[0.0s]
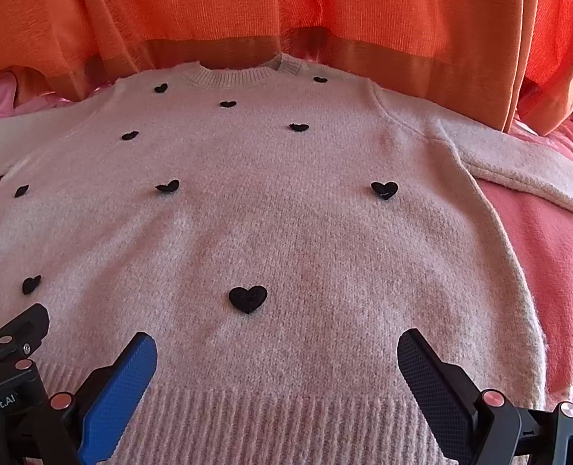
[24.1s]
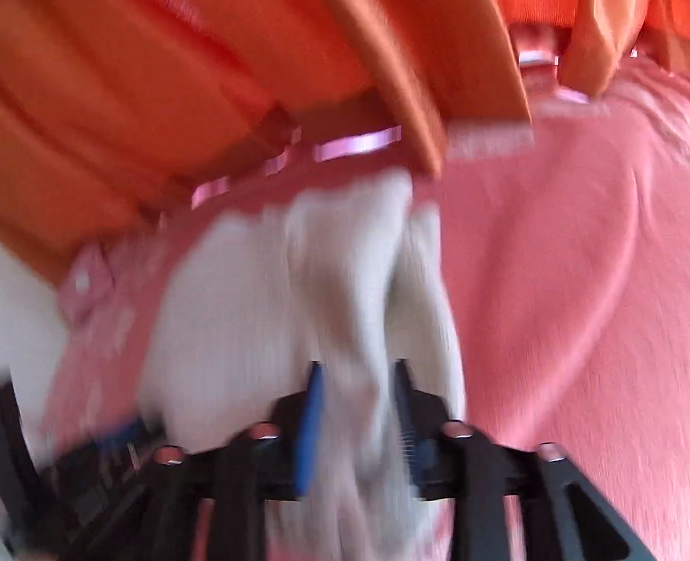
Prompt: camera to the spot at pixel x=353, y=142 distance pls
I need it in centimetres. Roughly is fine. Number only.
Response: 39

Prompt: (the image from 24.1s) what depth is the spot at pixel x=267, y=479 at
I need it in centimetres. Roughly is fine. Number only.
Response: 6

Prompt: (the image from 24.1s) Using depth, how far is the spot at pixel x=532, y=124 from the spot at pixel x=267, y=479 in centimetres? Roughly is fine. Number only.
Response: 38

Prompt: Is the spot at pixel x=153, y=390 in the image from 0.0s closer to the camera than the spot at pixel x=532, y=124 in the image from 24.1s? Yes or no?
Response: Yes.

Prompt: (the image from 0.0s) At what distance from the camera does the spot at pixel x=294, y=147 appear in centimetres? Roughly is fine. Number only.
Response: 27

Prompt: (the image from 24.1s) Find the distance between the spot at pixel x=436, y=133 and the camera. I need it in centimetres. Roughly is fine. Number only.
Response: 29

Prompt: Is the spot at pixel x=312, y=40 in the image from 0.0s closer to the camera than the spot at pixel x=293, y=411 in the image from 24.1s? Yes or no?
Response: No.

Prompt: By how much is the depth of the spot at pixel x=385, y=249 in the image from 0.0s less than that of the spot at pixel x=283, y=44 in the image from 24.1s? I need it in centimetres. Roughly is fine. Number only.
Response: 10

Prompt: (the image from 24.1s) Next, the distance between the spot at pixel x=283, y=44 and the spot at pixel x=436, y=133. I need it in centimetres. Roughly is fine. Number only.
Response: 21

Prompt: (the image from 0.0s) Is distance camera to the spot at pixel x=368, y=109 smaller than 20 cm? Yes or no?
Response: No.

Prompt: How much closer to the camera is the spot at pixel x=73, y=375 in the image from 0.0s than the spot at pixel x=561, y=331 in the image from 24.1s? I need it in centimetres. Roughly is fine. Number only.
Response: 4

